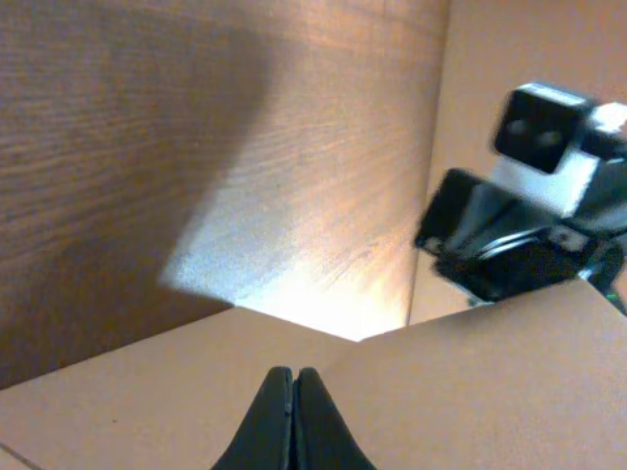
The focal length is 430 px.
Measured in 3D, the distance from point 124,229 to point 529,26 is 852 mm.
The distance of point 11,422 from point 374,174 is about 484 mm.
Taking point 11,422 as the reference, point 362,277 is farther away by 458 mm.
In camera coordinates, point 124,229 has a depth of 215 mm.
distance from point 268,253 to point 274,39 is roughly 164 mm
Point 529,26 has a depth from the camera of 790 mm.
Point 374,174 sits 569 mm from the camera.
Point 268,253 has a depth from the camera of 353 mm.
